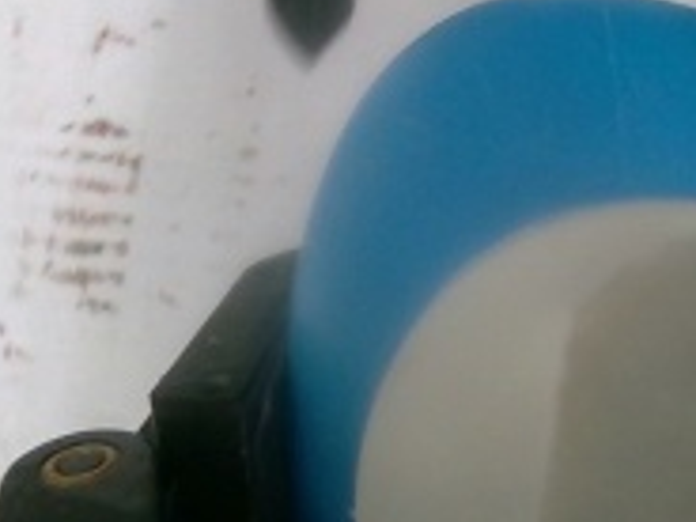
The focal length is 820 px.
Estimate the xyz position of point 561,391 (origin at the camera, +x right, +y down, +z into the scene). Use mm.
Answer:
(14, 9, 54)

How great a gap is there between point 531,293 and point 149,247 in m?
0.281

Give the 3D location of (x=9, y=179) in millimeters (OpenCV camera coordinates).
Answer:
(-124, -30, 327)

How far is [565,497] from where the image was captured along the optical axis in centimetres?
5.4

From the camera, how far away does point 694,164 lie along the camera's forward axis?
6.5 cm

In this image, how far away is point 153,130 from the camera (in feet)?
1.046

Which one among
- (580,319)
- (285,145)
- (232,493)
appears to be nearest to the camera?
(580,319)

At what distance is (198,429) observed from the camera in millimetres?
76

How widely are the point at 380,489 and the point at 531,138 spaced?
0.103 feet

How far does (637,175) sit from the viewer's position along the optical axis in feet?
0.212

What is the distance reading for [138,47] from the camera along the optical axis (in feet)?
1.039

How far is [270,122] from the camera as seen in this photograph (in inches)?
12.35

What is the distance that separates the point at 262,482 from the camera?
78 millimetres

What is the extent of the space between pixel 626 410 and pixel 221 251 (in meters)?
0.275

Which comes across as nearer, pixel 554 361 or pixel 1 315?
pixel 554 361

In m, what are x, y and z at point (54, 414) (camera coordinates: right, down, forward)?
(-0.110, 0.058, 0.333)

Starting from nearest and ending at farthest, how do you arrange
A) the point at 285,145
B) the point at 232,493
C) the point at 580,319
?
the point at 580,319 → the point at 232,493 → the point at 285,145

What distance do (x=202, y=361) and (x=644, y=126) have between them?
0.046 m

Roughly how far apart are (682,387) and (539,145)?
0.97 inches

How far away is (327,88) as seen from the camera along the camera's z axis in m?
0.310

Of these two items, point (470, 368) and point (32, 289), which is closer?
point (470, 368)

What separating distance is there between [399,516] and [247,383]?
0.077ft

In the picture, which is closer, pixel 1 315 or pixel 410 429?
pixel 410 429
